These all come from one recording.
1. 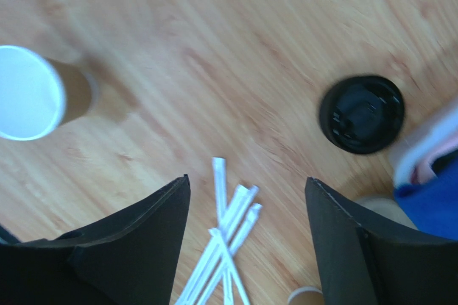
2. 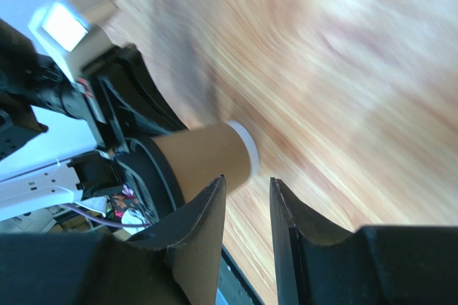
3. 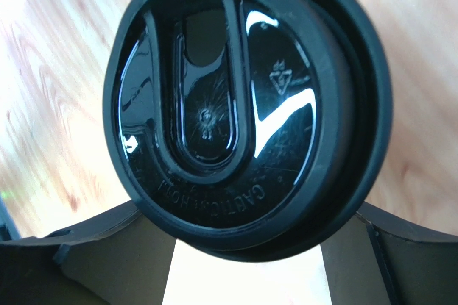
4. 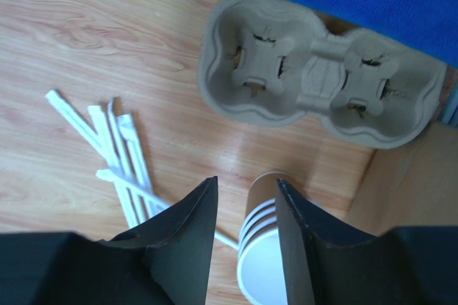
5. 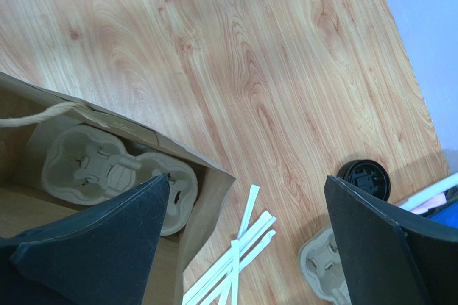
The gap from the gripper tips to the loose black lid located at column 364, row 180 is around 39.9 cm.
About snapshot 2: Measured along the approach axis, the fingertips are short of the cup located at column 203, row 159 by 5.6 cm.
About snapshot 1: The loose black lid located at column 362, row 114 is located 23.2 cm from the end effector's fingertips.
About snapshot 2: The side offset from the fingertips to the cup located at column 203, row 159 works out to 3.6 cm to the left.
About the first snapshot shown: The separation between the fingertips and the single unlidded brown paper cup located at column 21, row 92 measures 25.7 cm.
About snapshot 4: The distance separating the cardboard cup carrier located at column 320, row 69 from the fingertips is 13.6 cm.
